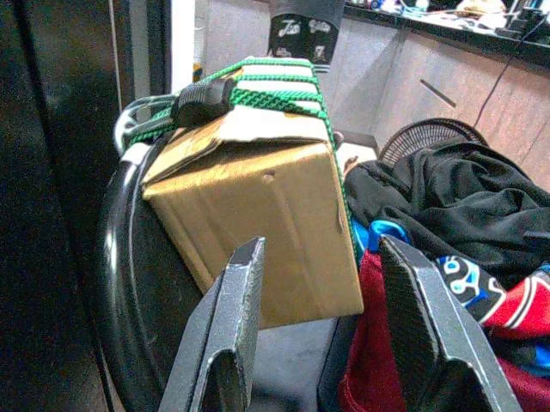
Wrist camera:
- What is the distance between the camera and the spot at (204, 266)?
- 23.2 centimetres.
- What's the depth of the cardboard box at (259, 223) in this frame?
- 21.3 centimetres.
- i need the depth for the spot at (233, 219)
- 21.0 centimetres.
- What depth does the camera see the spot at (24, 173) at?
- 20.4 centimetres.
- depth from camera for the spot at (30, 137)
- 20.5 centimetres.
